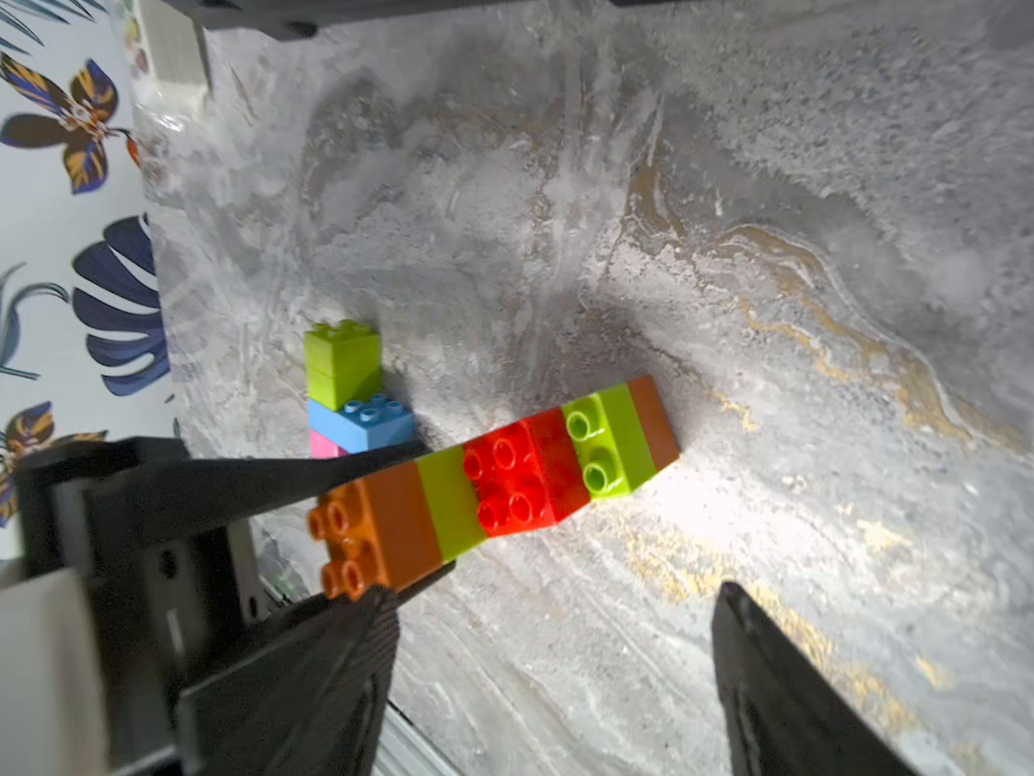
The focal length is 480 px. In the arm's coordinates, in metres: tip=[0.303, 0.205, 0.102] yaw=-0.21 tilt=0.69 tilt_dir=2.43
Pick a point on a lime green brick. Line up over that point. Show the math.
Lime green brick: at (603, 427)
Spot straight below the gripper: (718, 457)
Offset right in the image ≈ -0.024 m
Offset up in the image ≈ 0.016 m
Image right, in the arm's axes = (cos(yaw), sin(yaw)) = (cos(-0.21), sin(-0.21)) = (0.978, -0.208)
Image up, in the arm's axes = (-sin(yaw), cos(yaw)) = (0.208, 0.978)
Move = offset right × image right + offset up × image up = -0.024 × (0.978, -0.208) + 0.016 × (0.208, 0.978) = (-0.020, 0.021) m
Goal = tip + move = (0.303, 0.205) + (-0.020, 0.021) = (0.283, 0.226) m
Distance to move = √((-0.020)² + 0.021²) = 0.029 m
Lined up before the move (within 0.02 m)? 0.029 ≥ 0.02, so no
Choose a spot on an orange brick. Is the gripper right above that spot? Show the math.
Orange brick: at (370, 520)
Spot straight below the gripper: (718, 457)
Offset right in the image ≈ -0.070 m
Offset up in the image ≈ -0.005 m
Image right, in the arm's axes = (cos(yaw), sin(yaw)) = (cos(-0.21), sin(-0.21)) = (0.978, -0.208)
Image up, in the arm's axes = (-sin(yaw), cos(yaw)) = (0.208, 0.978)
Move = offset right × image right + offset up × image up = -0.070 × (0.978, -0.208) + (-0.005) × (0.208, 0.978) = (-0.070, 0.010) m
Goal = tip + move = (0.303, 0.205) + (-0.070, 0.010) = (0.233, 0.215) m
Distance to move = √((-0.070)² + 0.010²) = 0.071 m
Lined up (within 0.02 m)? 0.071 ≥ 0.02, so no
